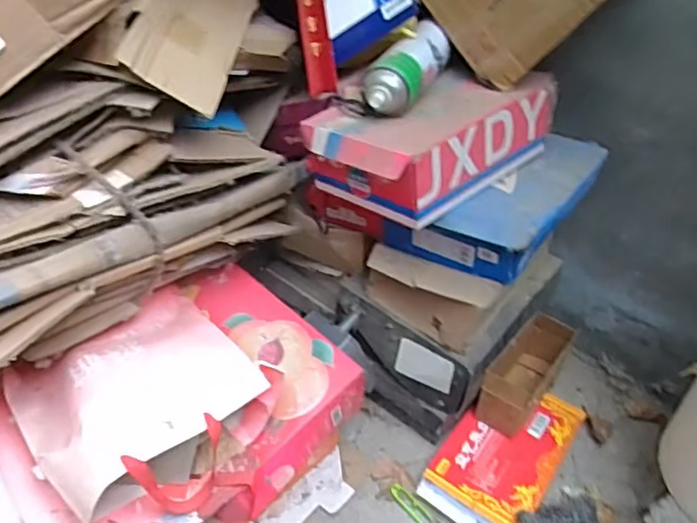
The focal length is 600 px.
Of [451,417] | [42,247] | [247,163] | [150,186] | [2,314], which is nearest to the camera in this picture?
[2,314]

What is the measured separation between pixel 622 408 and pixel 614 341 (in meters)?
0.128

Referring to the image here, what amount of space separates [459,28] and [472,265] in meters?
0.389

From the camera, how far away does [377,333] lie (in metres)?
1.055

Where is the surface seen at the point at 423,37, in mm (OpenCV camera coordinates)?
(119, -357, 963)

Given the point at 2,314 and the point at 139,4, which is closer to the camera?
the point at 2,314

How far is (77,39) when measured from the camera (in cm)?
72.9

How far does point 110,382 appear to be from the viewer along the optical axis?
2.569 feet

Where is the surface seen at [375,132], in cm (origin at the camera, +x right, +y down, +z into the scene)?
(3.9, -18.4, 86.3)

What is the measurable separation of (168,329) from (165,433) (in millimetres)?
184

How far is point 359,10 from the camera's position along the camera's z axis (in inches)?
37.81

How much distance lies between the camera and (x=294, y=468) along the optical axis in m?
0.857

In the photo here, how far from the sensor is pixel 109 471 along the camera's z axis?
0.704m

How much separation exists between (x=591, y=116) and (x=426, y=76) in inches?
13.21

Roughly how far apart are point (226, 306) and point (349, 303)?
215mm

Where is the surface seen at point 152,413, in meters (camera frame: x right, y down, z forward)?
(-0.252, 0.196, 0.763)

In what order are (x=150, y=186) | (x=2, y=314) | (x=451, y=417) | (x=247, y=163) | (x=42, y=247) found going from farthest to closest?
(x=451, y=417)
(x=247, y=163)
(x=150, y=186)
(x=42, y=247)
(x=2, y=314)

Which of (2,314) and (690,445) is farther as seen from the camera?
(690,445)

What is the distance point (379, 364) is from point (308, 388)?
206 mm

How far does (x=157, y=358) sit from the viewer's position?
0.827 metres

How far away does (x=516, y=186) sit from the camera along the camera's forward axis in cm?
92.9

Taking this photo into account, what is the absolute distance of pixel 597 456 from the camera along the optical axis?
110.8 centimetres

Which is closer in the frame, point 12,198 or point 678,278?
point 12,198
